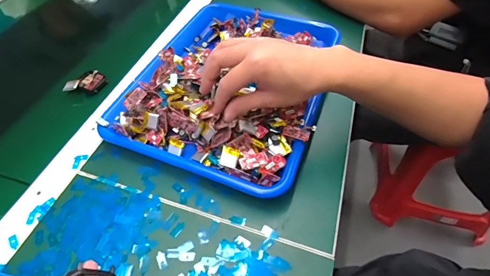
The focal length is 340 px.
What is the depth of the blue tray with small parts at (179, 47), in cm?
48.9
